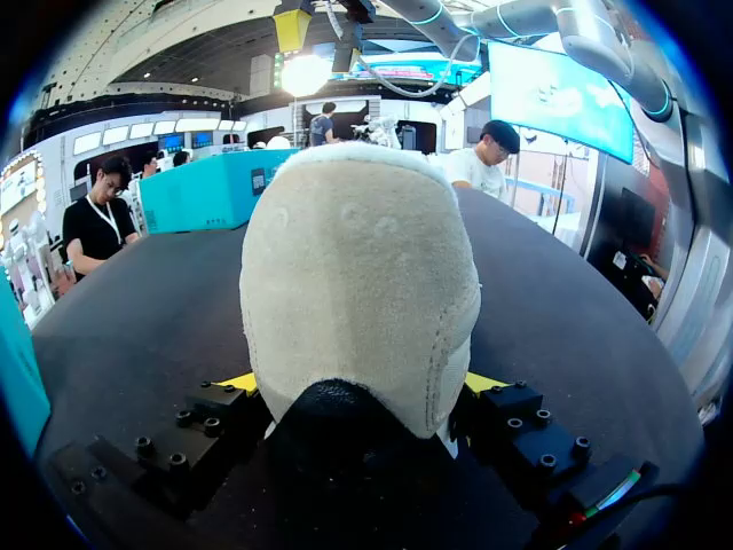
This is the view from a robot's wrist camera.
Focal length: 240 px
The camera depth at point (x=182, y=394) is 0.4 feet.
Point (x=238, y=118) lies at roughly 16.9 feet from the camera.
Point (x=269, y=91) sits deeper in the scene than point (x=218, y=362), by 15.1 feet.
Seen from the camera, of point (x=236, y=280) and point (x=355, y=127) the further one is point (x=355, y=127).
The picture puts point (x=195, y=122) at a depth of 14.5 feet.
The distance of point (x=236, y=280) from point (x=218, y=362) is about 0.4 feet.
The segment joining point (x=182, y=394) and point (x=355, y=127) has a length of 12.8 feet.
